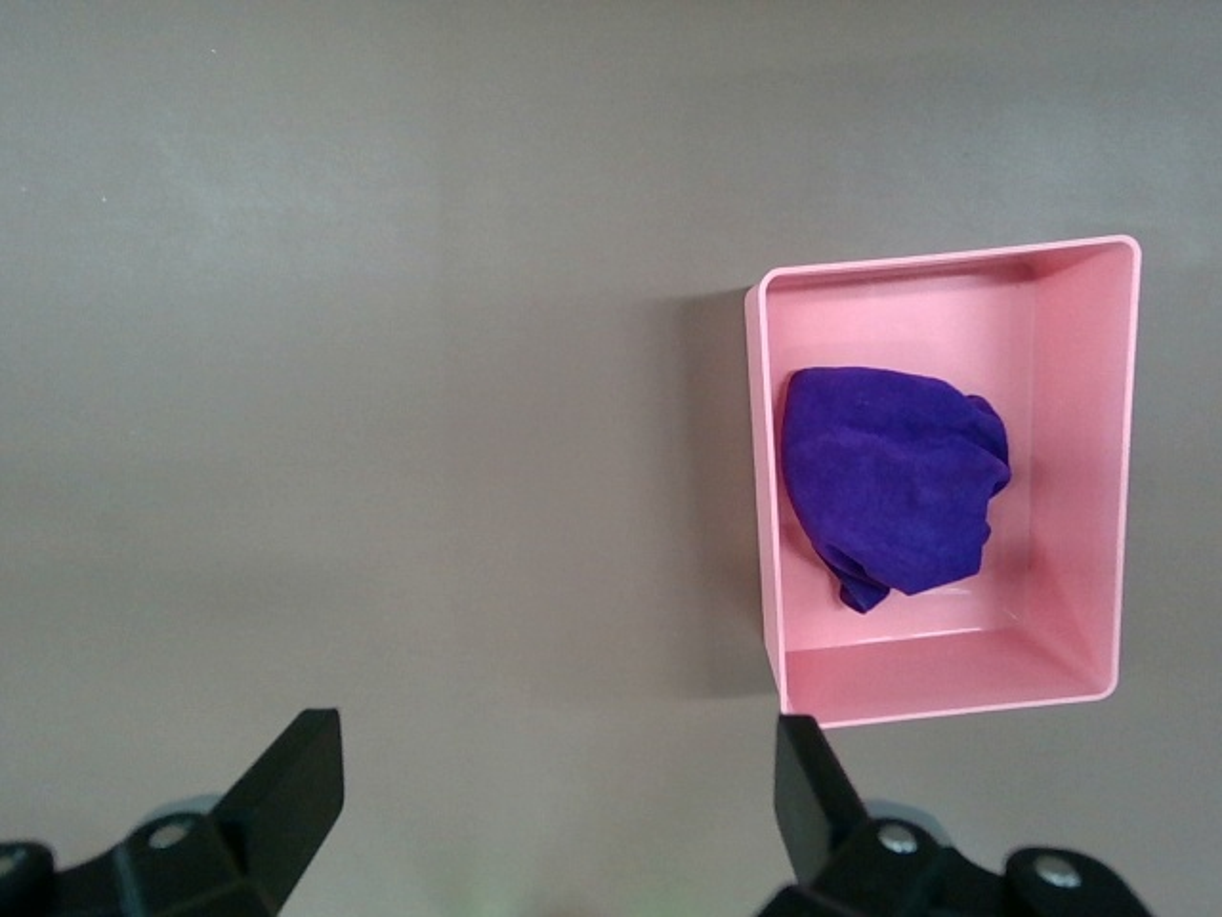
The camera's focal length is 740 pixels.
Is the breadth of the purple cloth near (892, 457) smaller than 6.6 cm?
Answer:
nope
